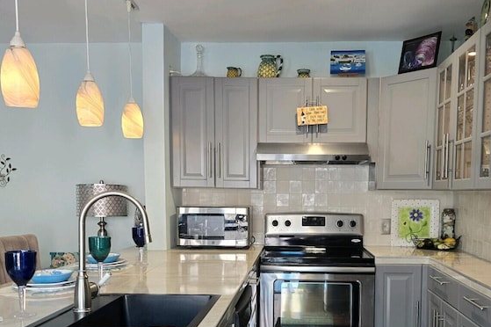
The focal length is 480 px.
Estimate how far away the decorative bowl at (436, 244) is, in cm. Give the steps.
Endpoints: (413, 243), (459, 243)
Real span ≈ 33.8 cm
Span in the image = 459 − 413 = 46 px
Depth = focal length × real span / span in the image = 480 × 33.8 / 46 = 352.7 cm
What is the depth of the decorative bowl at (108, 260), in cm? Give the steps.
Endpoints: (86, 260), (120, 258)
Real span ≈ 18.2 cm
Span in the image = √((120 − 86)² + (260 − 258)²) = 34 px
Depth = focal length × real span / span in the image = 480 × 18.2 / 34 = 256.9 cm
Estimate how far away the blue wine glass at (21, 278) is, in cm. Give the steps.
Endpoints: (23, 249), (23, 311)
Real span ≈ 19.4 cm
Span in the image = 311 − 249 = 62 px
Depth = focal length × real span / span in the image = 480 × 19.4 / 62 = 150.2 cm
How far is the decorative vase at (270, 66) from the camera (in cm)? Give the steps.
Endpoints: (258, 66), (283, 66)
Real span ≈ 18.0 cm
Span in the image = 283 − 258 = 25 px
Depth = focal length × real span / span in the image = 480 × 18.0 / 25 = 345.6 cm
